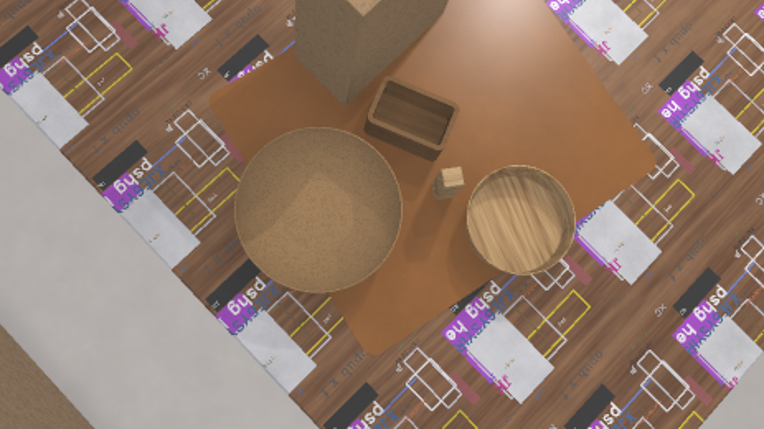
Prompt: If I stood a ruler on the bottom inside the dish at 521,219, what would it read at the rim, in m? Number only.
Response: 0.029

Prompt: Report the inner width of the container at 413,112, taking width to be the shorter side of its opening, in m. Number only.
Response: 0.040

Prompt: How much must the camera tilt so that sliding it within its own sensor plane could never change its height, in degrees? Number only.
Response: 11

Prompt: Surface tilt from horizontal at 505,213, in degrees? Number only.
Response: 0

